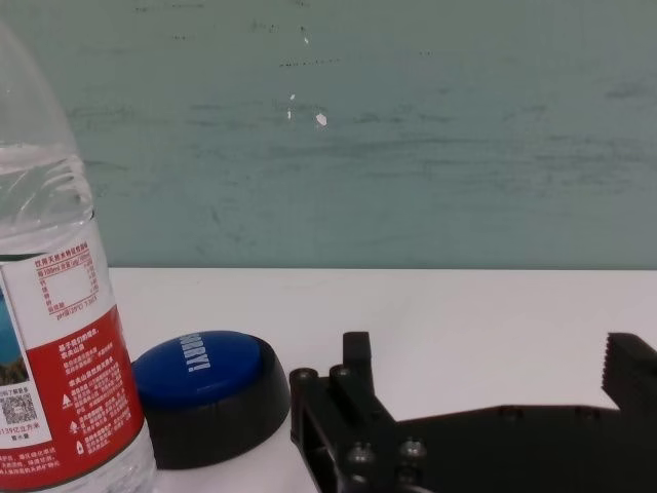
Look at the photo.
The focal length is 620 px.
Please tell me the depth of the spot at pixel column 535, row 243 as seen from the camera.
about 473 mm
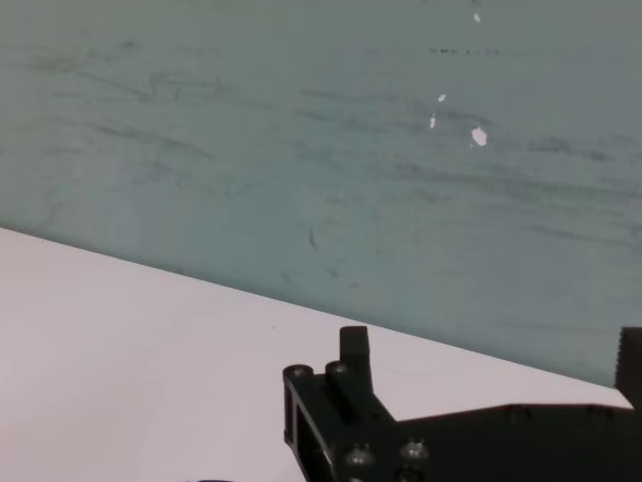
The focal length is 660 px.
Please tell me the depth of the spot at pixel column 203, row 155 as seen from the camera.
about 448 mm
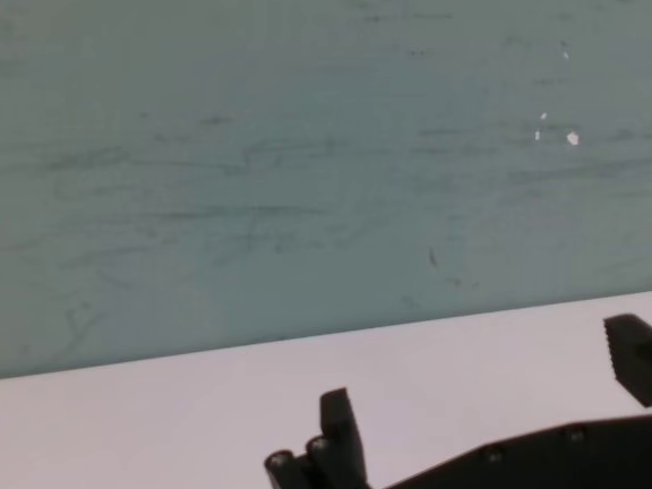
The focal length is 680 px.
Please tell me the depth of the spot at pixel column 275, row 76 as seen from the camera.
about 451 mm
